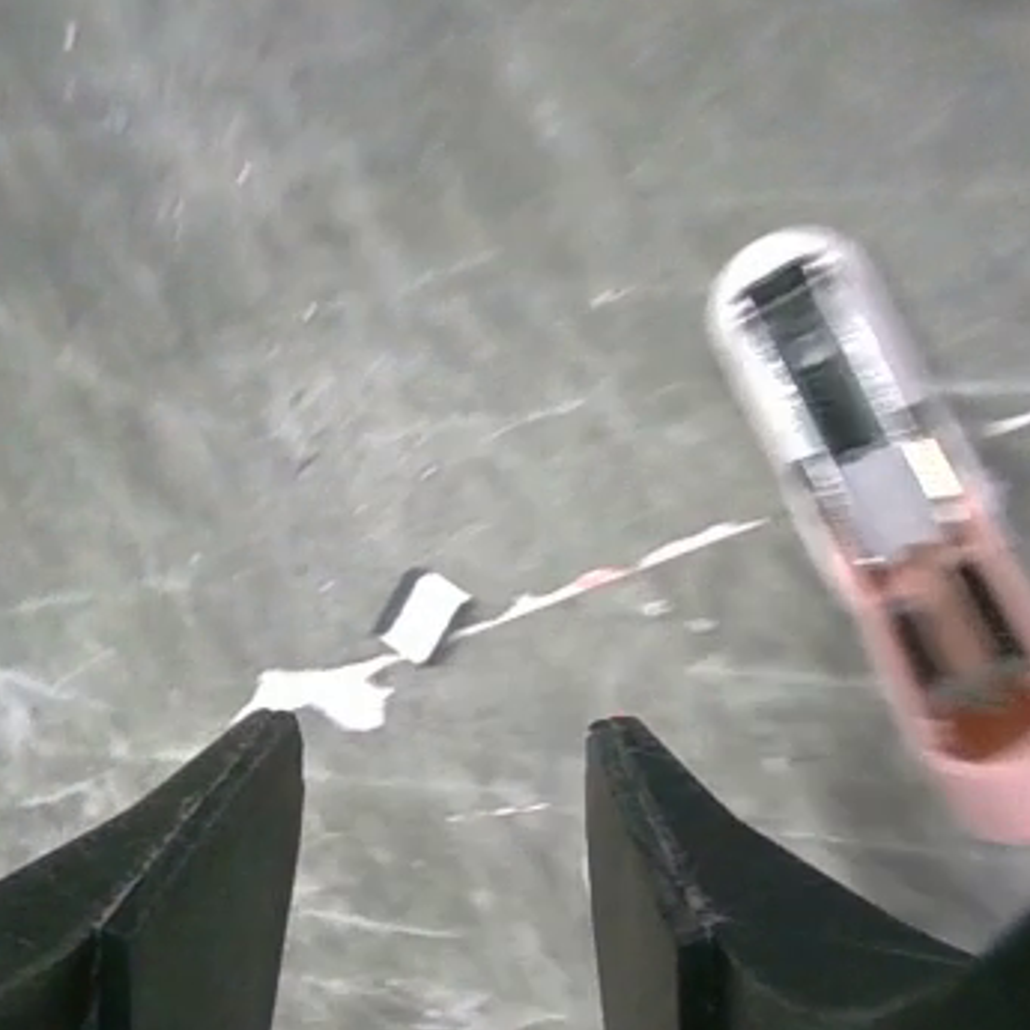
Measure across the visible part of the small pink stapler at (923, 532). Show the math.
True span ≈ 3.1 cm
Edge pixels: (828, 582), (993, 497)
Span in pixels = √((993 - 828)² + (582 - 497)²) = 186 px
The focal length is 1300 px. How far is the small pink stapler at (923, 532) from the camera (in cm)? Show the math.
Depth = focal length · true span / span in pixels = 1300 · 3.1 / 186 = 21.7 cm
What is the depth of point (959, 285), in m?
0.226
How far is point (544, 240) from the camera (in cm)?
24.8
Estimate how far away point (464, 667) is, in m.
0.256
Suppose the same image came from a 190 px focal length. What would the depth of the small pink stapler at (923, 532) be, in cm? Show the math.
Depth = focal length · true span / span in pixels = 190 · 3.1 / 186 = 3.2 cm
